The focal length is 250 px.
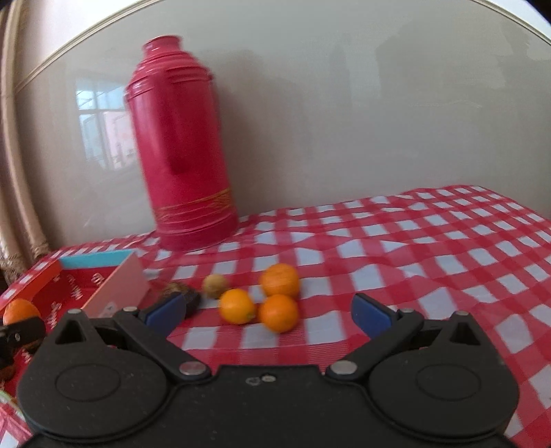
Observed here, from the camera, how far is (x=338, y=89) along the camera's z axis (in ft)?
1.416

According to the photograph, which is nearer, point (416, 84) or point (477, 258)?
point (477, 258)

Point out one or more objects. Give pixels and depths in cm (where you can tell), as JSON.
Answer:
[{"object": "small yellowish fruit", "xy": [215, 285], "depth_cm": 26.3}, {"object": "red checked tablecloth", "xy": [413, 248], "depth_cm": 27.6}, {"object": "dark brown fruit", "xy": [179, 289]}, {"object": "box", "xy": [115, 283], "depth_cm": 23.2}]

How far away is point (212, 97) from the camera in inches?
14.46

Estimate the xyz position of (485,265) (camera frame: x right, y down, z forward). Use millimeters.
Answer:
(253, 37, 219)

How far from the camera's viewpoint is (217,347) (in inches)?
7.96

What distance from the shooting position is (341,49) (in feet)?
1.305

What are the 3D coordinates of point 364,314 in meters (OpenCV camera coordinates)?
(0.045, 0.039, 0.113)

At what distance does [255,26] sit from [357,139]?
312 mm

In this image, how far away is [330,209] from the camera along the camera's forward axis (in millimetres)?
462

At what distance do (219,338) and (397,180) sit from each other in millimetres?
473

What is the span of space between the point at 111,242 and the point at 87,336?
1.724 feet

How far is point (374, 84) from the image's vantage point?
42.2 cm

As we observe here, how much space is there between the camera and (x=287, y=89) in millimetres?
436

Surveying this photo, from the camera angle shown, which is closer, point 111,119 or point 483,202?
point 483,202

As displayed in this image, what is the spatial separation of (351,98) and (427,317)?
0.425 m

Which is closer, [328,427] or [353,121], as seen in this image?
[328,427]

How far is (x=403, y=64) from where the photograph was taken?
39.7cm
